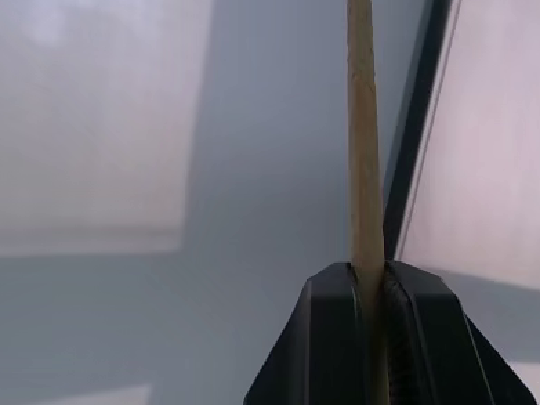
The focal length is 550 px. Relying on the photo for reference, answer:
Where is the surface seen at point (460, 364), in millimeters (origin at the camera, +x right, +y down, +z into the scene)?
(23, 20, 64)

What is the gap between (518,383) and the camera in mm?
65

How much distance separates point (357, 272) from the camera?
0.093 metres

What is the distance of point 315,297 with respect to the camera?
0.076 m

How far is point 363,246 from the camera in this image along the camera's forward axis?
0.311 ft

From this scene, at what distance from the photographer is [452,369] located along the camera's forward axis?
64 mm

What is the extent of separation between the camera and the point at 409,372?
0.218 feet

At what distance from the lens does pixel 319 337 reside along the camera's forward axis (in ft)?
0.224

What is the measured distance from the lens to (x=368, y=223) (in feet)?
0.320

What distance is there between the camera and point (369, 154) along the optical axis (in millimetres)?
103
